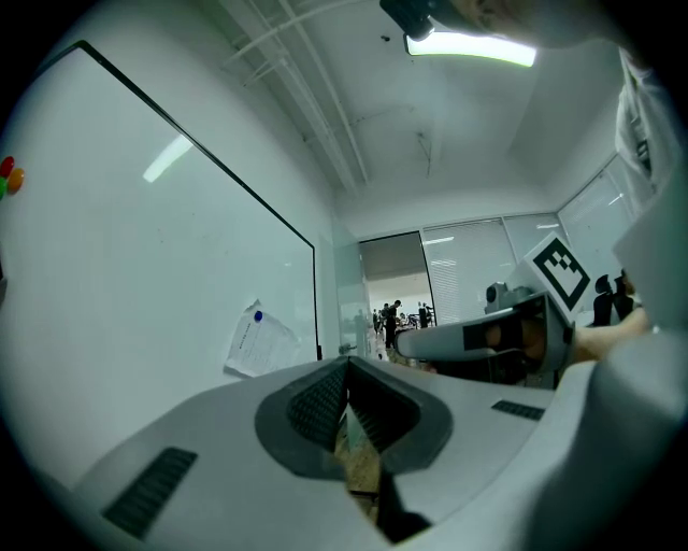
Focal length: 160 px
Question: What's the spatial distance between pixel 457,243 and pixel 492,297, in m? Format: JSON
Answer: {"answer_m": 2.11}

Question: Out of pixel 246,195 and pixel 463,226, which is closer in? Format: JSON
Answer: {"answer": "pixel 246,195"}

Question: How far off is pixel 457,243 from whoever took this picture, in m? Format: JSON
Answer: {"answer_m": 1.79}

